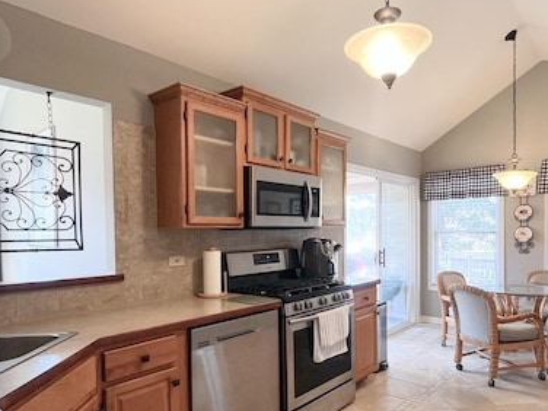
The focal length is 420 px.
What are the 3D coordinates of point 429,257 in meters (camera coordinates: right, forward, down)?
(2.16, 5.62, 0.72)

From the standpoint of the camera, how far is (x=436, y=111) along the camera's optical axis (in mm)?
4930

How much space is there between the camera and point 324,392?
9.36 feet

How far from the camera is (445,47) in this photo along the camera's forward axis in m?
3.88

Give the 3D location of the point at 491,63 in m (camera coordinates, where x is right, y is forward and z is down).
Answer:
(2.36, 4.46, -1.52)

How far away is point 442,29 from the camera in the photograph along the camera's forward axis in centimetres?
364

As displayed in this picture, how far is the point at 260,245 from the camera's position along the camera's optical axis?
344cm

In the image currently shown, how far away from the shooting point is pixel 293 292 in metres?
2.76

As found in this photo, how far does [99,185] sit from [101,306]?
79 cm

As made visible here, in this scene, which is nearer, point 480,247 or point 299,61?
point 299,61

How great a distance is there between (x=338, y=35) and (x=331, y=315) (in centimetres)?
209

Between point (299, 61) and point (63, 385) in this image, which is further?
point (299, 61)

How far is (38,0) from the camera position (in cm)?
237

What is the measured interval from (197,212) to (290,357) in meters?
1.09

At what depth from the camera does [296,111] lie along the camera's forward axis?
10.9ft

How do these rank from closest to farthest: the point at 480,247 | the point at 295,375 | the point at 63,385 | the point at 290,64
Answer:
the point at 63,385 → the point at 295,375 → the point at 290,64 → the point at 480,247

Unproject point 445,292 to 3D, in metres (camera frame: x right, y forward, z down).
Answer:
(1.88, 4.39, 0.95)

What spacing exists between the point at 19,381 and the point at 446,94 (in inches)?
183

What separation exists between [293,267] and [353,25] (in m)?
1.95

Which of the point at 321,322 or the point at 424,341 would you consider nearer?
the point at 321,322

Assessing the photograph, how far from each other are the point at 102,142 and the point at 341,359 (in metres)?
2.18

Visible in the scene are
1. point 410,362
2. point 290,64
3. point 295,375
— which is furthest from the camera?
point 410,362

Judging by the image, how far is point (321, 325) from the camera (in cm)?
278
